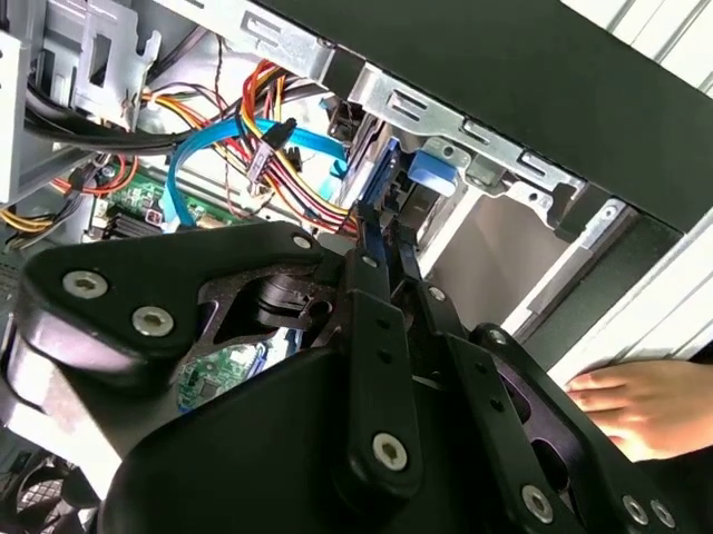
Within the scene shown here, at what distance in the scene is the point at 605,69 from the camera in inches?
4.91

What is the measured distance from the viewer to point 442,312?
4.65 inches

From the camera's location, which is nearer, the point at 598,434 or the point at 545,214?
the point at 598,434

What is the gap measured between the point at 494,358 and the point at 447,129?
2.87 inches

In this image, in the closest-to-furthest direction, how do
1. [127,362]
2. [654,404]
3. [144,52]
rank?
[127,362] → [144,52] → [654,404]

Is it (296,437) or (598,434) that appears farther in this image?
(598,434)

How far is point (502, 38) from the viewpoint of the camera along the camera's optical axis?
122 mm

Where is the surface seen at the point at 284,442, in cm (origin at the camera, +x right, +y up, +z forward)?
(-1.0, -2.6, 6.5)

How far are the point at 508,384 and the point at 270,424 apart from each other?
0.215ft

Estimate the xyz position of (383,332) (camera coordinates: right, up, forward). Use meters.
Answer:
(0.006, -0.014, 0.089)

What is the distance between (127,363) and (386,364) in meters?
0.043

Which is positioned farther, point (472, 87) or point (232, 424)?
point (472, 87)

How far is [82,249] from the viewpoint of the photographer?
2.90 inches

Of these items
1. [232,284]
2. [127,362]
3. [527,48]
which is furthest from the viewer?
[527,48]

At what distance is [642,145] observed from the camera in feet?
0.444

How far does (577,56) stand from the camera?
12.3 cm

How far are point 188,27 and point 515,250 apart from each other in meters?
0.236

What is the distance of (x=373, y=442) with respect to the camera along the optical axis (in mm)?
63

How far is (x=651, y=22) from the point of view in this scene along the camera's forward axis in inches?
10.77

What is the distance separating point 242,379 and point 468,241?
0.818 ft

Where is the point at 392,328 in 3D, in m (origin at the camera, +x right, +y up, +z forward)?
(0.008, -0.013, 0.091)

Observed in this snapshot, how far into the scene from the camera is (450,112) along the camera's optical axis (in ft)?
0.448

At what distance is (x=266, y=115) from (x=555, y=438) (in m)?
0.199
